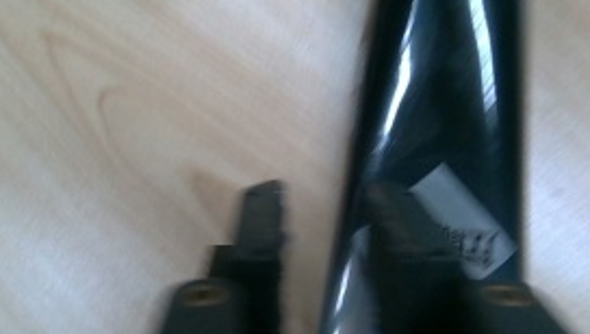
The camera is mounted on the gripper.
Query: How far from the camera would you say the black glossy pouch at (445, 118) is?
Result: About 104 mm.
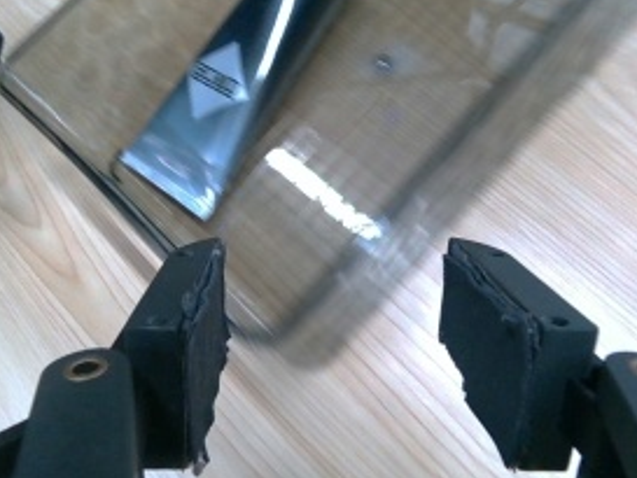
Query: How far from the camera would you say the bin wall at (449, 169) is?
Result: About 222 mm.
